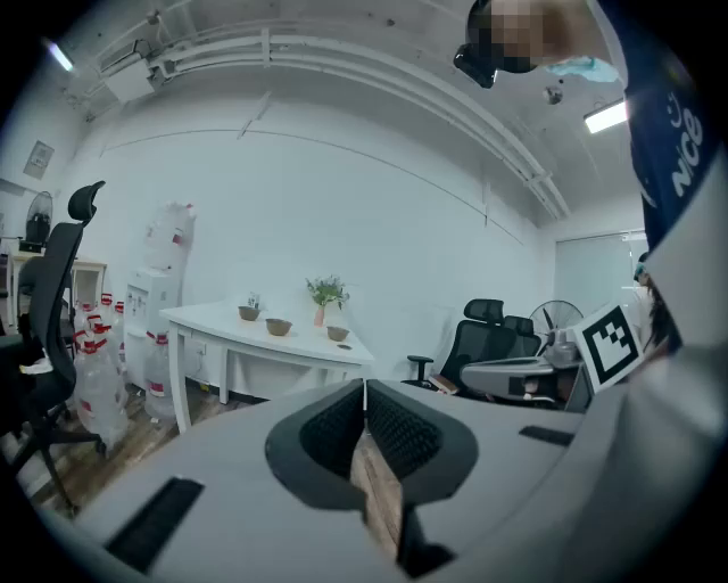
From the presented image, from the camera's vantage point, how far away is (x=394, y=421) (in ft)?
0.24

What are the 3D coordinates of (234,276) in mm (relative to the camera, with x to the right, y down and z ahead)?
(-897, -116, 1034)

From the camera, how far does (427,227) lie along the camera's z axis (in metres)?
1.39

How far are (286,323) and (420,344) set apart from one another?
42.94 inches

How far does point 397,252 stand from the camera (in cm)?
131.5

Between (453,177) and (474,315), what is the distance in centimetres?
142.9

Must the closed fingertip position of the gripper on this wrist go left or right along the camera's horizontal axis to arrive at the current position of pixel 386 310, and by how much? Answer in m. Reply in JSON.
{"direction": "right", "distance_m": 0.165}

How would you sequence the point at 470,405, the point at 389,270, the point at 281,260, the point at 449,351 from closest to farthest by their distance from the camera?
the point at 470,405, the point at 281,260, the point at 389,270, the point at 449,351

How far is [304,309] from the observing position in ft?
3.77

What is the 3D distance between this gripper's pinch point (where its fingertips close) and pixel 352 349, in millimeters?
651

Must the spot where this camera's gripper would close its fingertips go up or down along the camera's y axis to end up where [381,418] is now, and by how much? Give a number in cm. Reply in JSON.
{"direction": "down", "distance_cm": 1.9}

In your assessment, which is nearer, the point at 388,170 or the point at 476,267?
the point at 388,170

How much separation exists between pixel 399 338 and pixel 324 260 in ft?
2.72

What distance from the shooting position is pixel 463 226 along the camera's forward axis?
1.49m

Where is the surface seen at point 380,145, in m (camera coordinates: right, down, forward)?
(0.157, -1.362, 1.293)

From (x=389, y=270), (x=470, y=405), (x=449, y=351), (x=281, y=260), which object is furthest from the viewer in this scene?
(x=449, y=351)

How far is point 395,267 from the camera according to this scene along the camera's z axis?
1310 mm

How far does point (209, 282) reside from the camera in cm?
98.5

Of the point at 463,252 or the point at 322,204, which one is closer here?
the point at 322,204

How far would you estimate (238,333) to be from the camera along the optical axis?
1.770 ft

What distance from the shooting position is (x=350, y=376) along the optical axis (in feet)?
2.09

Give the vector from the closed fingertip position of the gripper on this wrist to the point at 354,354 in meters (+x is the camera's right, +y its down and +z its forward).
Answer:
(-0.045, 0.196, 0.557)

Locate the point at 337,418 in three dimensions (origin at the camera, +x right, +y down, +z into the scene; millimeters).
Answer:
(-13, 64, 75)

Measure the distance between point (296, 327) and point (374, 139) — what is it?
1725 millimetres

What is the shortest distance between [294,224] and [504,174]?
2.83m

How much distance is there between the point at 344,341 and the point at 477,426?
818 mm

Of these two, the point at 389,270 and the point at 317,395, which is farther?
the point at 389,270
